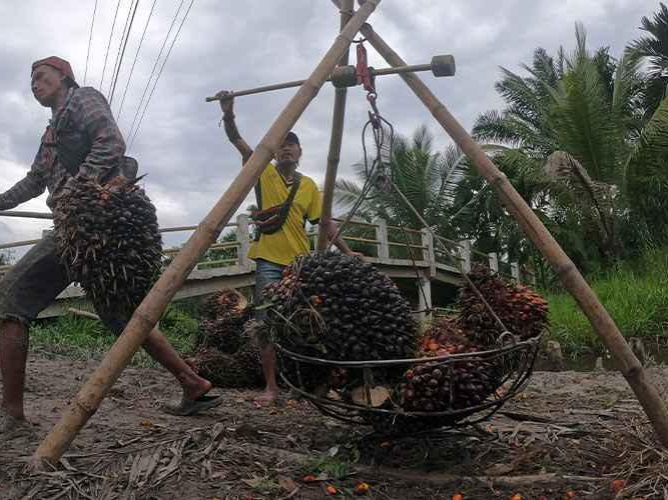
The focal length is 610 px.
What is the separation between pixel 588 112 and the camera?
14122 mm

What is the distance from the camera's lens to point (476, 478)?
225 cm

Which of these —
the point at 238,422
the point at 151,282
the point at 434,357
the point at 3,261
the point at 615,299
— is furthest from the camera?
the point at 3,261

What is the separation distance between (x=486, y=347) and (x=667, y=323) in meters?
6.74

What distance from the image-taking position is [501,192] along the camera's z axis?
261cm

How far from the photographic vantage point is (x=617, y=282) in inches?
405

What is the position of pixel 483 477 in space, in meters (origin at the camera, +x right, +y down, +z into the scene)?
(0.55, 0.85, 2.27)

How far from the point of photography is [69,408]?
212cm

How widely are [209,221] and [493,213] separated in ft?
69.0

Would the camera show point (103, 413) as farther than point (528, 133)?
No

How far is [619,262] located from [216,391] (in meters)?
10.8

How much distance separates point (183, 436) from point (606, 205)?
1381cm

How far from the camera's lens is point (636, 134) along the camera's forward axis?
17.6m

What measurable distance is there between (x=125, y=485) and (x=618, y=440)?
6.39 feet

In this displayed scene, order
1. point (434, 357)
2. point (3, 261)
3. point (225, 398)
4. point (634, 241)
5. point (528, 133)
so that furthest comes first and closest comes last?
point (528, 133) → point (634, 241) → point (3, 261) → point (225, 398) → point (434, 357)

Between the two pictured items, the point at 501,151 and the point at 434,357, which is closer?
the point at 434,357

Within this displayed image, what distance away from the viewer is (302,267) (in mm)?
2339

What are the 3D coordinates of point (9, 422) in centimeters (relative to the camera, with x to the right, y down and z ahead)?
(-144, 77, 263)

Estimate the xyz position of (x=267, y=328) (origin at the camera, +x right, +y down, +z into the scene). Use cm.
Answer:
(-26, 31, 238)

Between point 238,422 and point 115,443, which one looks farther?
point 238,422

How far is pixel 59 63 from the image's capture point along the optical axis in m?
2.88

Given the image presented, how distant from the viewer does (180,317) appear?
9452mm

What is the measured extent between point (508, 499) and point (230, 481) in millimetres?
961
